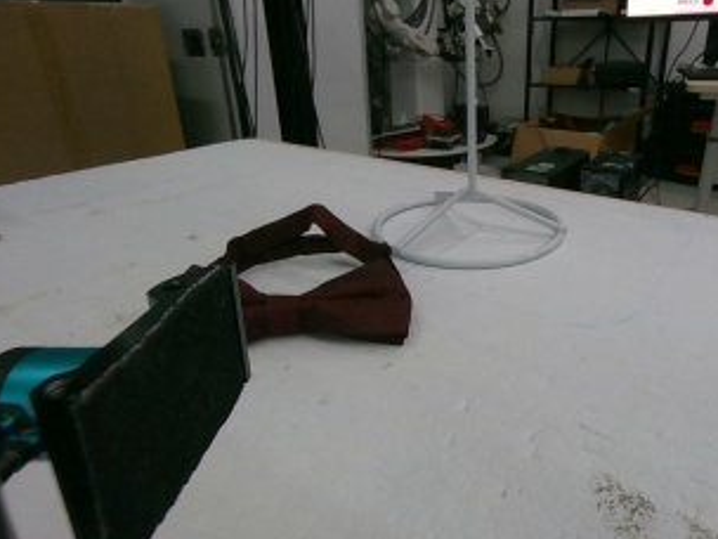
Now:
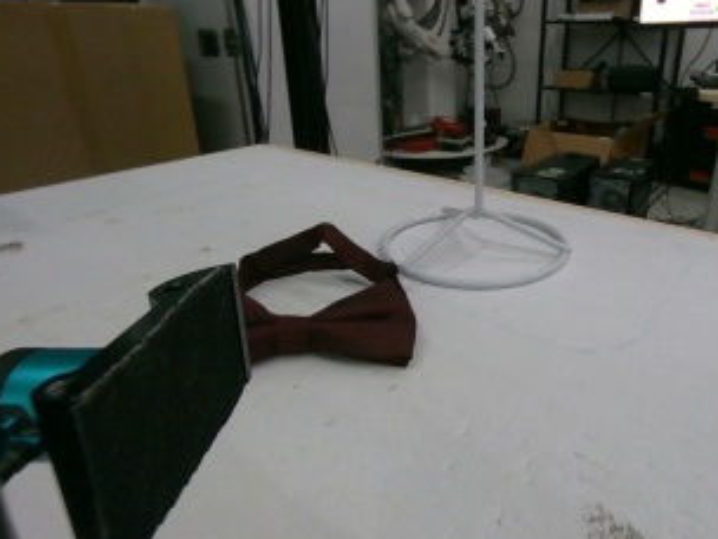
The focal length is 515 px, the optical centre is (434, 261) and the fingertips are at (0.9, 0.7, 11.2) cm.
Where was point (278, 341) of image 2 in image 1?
[269, 322]
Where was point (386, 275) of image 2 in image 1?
[379, 254]
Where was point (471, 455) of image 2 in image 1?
[472, 429]
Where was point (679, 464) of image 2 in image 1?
[686, 433]
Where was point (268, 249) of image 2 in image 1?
[255, 232]
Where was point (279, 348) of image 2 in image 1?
[270, 329]
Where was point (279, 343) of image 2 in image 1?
[270, 324]
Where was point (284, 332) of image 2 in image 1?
[275, 311]
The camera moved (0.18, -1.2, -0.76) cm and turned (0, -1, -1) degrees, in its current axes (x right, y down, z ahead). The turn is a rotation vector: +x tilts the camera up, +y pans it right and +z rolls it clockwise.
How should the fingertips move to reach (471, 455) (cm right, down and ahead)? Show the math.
In image 1: (472, 429)
Lens distortion: small
Corrected for the turn = (472, 429) rotated by (0, 1, 1) degrees = (478, 430)
Parallax in y = 430 − 455 = -25 px
Pixels from centre = 430 − 261 = 169 px
Depth = (focal length × move down − pixels from centre × move ahead) ÷ parallax = (515 × (-1.2) − 169 × (-0.76)) ÷ (-25) = (-618 − (-128.44)) ÷ (-25) = -489.56 ÷ (-25) = 19.6 cm
Right of the camera = (x − centre x) × depth ÷ focal length = (471 − 434) × 19.6 ÷ 515 = 1.4 cm
Down from the camera = (y − centre y) × depth ÷ focal length = (455 − 261) × 19.6 ÷ 515 = 7.4 cm
From the fingertips = (right, down, depth) − fingertips = (1.4, 7.4, 19.6) − (0.9, 0.7, 11.2) = (0.5, 6.7, 8.4) cm
Would closing now pinch that exact spot? no
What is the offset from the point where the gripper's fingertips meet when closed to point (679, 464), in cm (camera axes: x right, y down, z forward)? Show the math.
In image 1: (686, 433)
Lens distortion: small
Corrected for the turn = (686, 433) rotated by (0, 1, 1) degrees = (694, 439)
Parallax in y = 439 − 464 = -25 px
Pixels from centre = 439 − 261 = 178 px
Depth = (focal length × move down − pixels from centre × move ahead) ÷ parallax = (515 × (-1.2) − 178 × (-0.76)) ÷ (-25) = (-618 − (-135.28)) ÷ (-25) = -482.72 ÷ (-25) = 19.3 cm
Right of the camera ≈ 9.3 cm
Down from the camera ≈ 7.7 cm
From the fingertips = (right, down, depth) − fingertips = (9.3, 7.7, 19.3) − (0.9, 0.7, 11.2) = (8.4, 7.0, 8.1) cm
Would closing now pinch that exact spot? no
